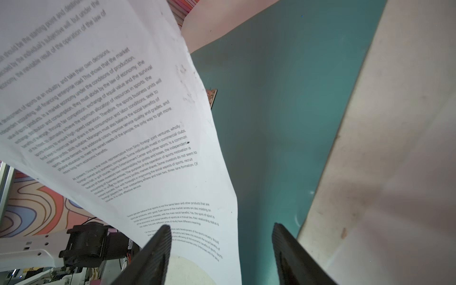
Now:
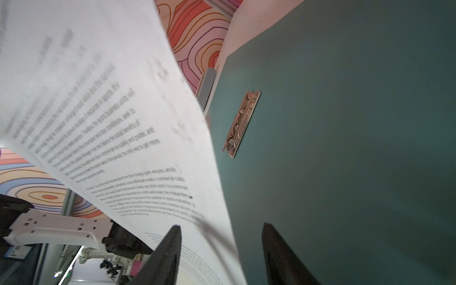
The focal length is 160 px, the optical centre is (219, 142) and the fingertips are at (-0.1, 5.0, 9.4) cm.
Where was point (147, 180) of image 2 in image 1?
[151, 145]
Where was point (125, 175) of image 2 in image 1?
[129, 147]
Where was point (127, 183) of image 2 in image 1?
[128, 155]
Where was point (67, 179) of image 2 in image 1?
[52, 172]
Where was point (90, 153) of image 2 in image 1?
[99, 133]
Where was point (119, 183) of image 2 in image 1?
[118, 159]
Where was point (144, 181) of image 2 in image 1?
[148, 146]
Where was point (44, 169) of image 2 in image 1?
[24, 166]
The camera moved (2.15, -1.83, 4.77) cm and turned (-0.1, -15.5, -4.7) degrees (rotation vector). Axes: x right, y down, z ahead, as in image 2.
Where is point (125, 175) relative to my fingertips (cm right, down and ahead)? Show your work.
Same point in image 1: (129, 147)
Lens distortion: small
Without the rotation = (129, 147) rotated by (0.1, 15.5, 4.7) degrees = (179, 141)
Disparity in x = 179 − 125 = 54 px
Pixels from centre = 179 − 219 = -40 px
Depth = (focal length × move right − pixels from centre × move ahead) / disparity = (160 × 2.15 − (-40) × 4.77) / 54 = (344 − (-190.8)) / 54 = 534.8 / 54 = 9.9 cm
Right of the camera = (x − centre x) × depth / focal length = (125 − 219) × 9.9 / 160 = -5.8 cm
Down from the camera = (y − centre y) × depth / focal length = (175 − 142) × 9.9 / 160 = 2.0 cm
Offset = (right, down, depth) − fingertips = (-5.8, 2.0, 9.9) − (-0.1, 5.0, 9.4) = (-5.7, -3.0, 0.5) cm
Between the fingers? no
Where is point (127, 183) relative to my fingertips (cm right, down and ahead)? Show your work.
Same point in image 1: (128, 155)
Lens distortion: small
Without the rotation = (128, 155) rotated by (0.1, 15.5, 4.7) degrees = (178, 148)
Disparity in x = 178 − 127 = 51 px
Pixels from centre = 178 − 219 = -41 px
Depth = (focal length × move right − pixels from centre × move ahead) / disparity = (160 × 2.15 − (-41) × 4.77) / 51 = (344 − (-195.57)) / 51 = 539.57 / 51 = 10.6 cm
Right of the camera ≈ -6.1 cm
Down from the camera ≈ 2.5 cm
Offset = (right, down, depth) − fingertips = (-6.1, 2.5, 10.6) − (-0.1, 5.0, 9.4) = (-6.0, -2.5, 1.2) cm
Between the fingers? no
